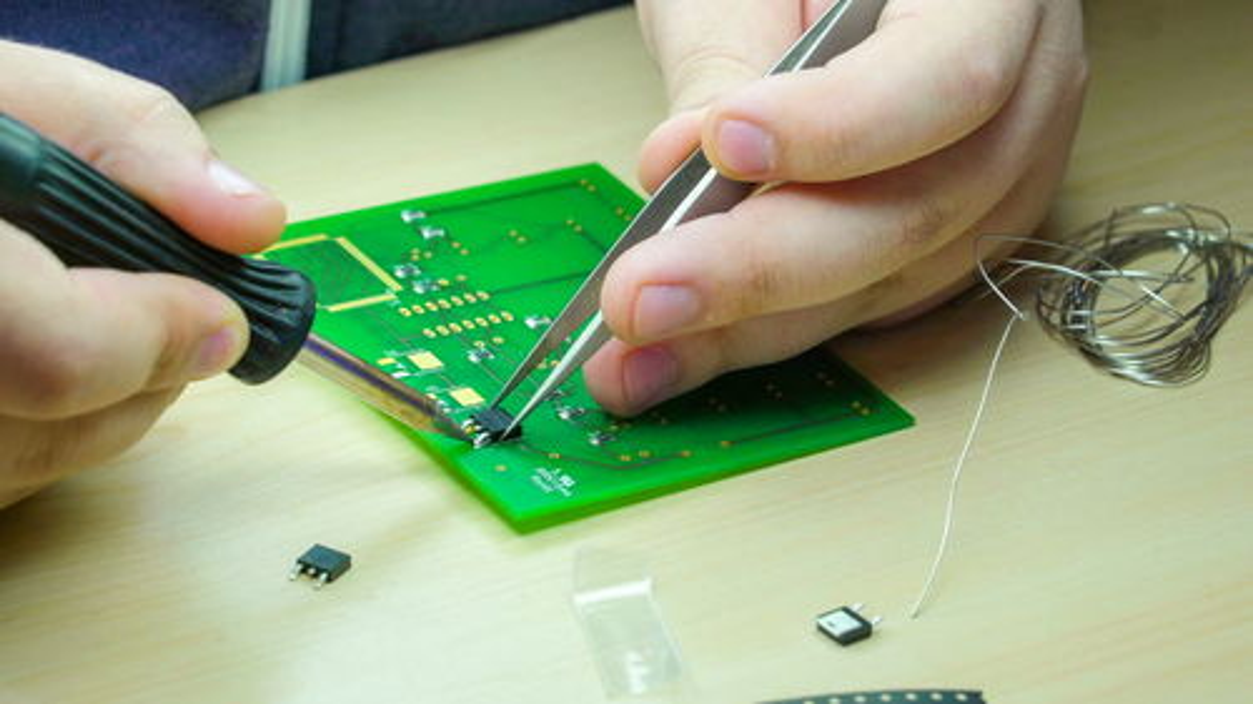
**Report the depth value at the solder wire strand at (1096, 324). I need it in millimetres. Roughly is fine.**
351 millimetres or so.

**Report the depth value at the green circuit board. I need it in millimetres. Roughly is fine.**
346 millimetres or so.

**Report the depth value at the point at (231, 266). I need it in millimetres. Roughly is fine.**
290 millimetres or so.

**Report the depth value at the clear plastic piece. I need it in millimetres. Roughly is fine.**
291 millimetres or so.

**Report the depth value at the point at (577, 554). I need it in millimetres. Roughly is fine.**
303 millimetres or so.

